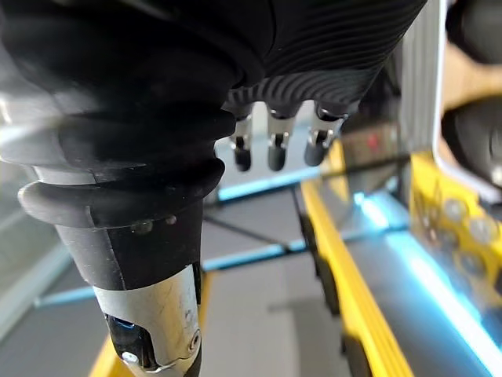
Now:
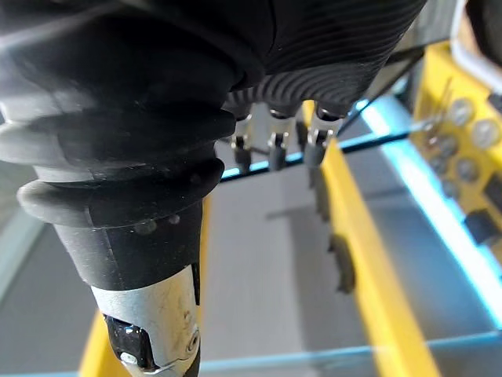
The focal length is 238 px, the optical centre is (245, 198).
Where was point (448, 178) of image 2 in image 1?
[455, 272]
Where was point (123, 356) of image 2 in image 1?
on the gripper
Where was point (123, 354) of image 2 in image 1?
on the gripper
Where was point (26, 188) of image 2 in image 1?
on the gripper
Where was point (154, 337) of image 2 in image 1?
on the gripper
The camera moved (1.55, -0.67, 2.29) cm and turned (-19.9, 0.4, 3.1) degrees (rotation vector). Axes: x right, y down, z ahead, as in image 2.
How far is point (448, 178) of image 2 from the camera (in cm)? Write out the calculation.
Same point in image 1: (455, 272)
Lens distortion: small
Corrected for the turn = (455, 272) rotated by (19.9, -0.4, -3.1) degrees = (446, 176)
Disparity in x = 446 − 448 = -2 px, too small to triangulate
Depth by eye ≈ 78.9 cm
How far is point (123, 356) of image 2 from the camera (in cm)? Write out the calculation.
Same point in image 1: it moves with the camera, so can't triangulate
Depth by eye ≈ 8.9 cm
